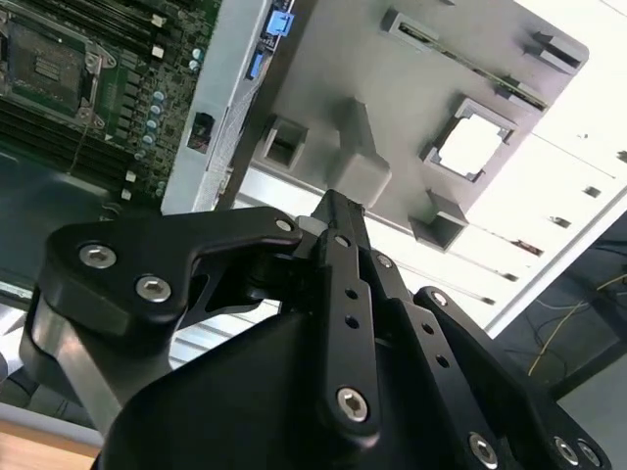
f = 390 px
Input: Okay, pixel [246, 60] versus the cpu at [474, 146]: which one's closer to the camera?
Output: pixel [246, 60]
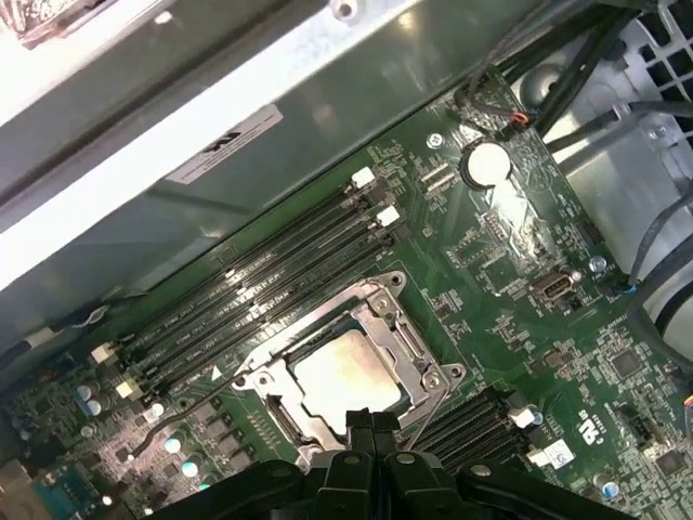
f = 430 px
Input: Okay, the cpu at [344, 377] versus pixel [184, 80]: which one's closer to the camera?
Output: pixel [184, 80]
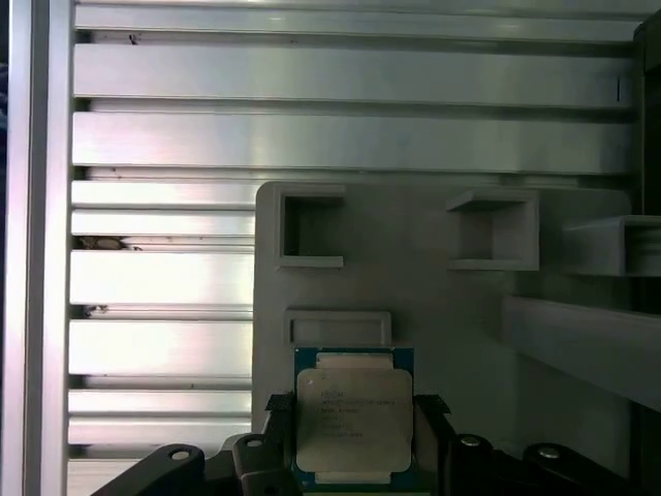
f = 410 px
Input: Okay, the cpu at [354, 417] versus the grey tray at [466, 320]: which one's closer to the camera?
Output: the cpu
